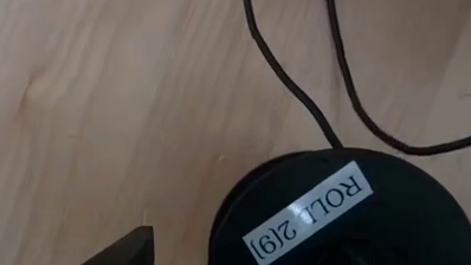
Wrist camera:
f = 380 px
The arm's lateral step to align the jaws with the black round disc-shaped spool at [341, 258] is 2.3 cm right.
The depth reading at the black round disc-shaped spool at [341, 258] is 9.0 cm.
